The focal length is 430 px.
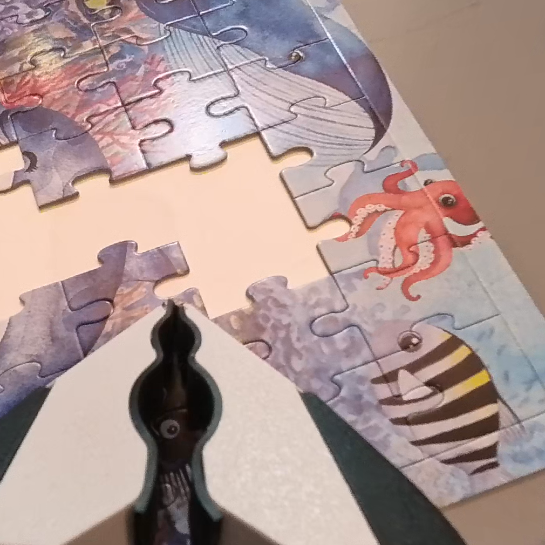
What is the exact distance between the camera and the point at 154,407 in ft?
0.325

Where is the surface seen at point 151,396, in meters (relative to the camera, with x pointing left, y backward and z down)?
(0.029, -0.097, 0.030)

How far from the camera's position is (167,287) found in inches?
6.19

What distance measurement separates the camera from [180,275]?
160 mm

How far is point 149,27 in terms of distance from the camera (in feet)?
0.690

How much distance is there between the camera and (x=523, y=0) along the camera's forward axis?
242 millimetres

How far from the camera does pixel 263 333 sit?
15.5 centimetres

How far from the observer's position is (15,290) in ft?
0.484

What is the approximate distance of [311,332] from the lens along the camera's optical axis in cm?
15.8

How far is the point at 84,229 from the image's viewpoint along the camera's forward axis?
163mm
